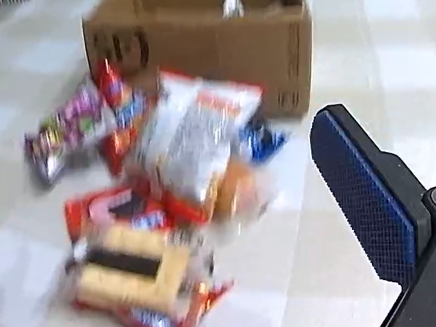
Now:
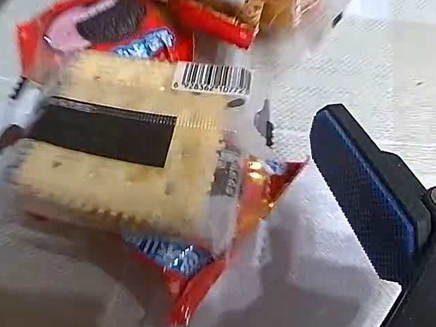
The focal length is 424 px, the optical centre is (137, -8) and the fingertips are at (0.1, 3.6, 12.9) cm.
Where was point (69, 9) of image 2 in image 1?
[101, 196]
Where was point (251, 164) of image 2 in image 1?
[199, 284]
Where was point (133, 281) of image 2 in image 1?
out of view
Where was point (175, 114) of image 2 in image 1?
[161, 254]
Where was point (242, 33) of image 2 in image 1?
[202, 218]
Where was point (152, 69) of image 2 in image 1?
[151, 234]
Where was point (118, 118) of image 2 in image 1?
[131, 256]
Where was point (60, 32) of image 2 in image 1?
[97, 211]
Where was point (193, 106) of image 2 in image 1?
[172, 252]
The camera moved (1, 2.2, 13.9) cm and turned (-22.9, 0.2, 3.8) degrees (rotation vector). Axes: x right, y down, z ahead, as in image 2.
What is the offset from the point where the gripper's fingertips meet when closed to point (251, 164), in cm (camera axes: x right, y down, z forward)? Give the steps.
Same point in image 1: (199, 284)
Lens distortion: too large to triangulate
Depth ≈ 10.9 cm
Right of the camera ≈ 3.2 cm
Down from the camera ≈ 4.8 cm
Offset = (right, down, depth) - fingertips = (3.2, 4.8, 10.9) - (0.1, 3.6, 12.9) = (3.1, 1.2, -2.0) cm
Between the fingers? maybe
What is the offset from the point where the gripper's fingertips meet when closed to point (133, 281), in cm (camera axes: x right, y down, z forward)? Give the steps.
Same point in image 1: out of view, so can't triangulate
Depth ≈ 12.2 cm
Right of the camera ≈ -0.2 cm
Down from the camera ≈ 10.0 cm
Offset = (right, down, depth) - fingertips = (-0.2, 10.0, 12.2) - (0.1, 3.6, 12.9) = (-0.3, 6.4, -0.7) cm
Between the fingers? no
